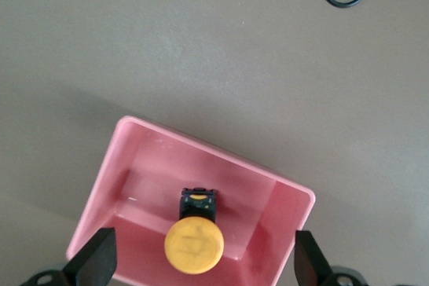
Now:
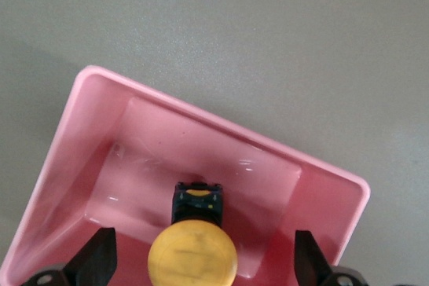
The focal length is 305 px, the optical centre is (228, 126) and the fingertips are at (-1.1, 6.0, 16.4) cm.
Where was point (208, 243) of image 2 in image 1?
[204, 232]
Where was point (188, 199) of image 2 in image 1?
[191, 202]
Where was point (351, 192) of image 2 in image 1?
[304, 199]
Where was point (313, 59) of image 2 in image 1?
[285, 94]
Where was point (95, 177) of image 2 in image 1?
[122, 185]
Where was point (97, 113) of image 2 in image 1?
[128, 143]
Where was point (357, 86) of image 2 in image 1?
[320, 115]
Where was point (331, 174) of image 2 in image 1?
[291, 186]
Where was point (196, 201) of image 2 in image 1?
[197, 203]
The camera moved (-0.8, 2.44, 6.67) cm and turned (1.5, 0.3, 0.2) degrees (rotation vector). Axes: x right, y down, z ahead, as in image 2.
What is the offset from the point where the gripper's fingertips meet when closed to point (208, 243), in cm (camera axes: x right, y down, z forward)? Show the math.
In image 1: (204, 232)
Lens distortion: small
With the camera's turn undone = (204, 232) rotated by (-1.5, -0.3, -0.2) degrees = (203, 241)
Disparity in x = 203 - 208 = -5 px, too small to triangulate
Estimated depth ≈ 12.6 cm
Right of the camera = (x - centre x) * depth / focal length = (208 - 228) * 12.6 / 305 = -0.8 cm
Down from the camera = (y - centre y) * depth / focal length = (243 - 126) * 12.6 / 305 = 4.8 cm
Offset = (right, down, depth) - fingertips = (-0.8, 4.8, 12.6) - (-1.1, 6.0, 16.4) = (0.3, -1.2, -3.8) cm
Between the fingers? maybe
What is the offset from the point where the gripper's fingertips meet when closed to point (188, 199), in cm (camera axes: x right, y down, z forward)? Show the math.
In image 1: (191, 202)
Lens distortion: small, but the parallax is too slight for a reliable depth
Estimated depth ≈ 16.1 cm
Right of the camera = (x - centre x) * depth / focal length = (188 - 228) * 16.1 / 305 = -2.1 cm
Down from the camera = (y - centre y) * depth / focal length = (199 - 126) * 16.1 / 305 = 3.9 cm
Offset = (right, down, depth) - fingertips = (-2.1, 3.9, 16.1) - (-1.1, 6.0, 16.4) = (-1.0, -2.1, -0.3) cm
Between the fingers? no
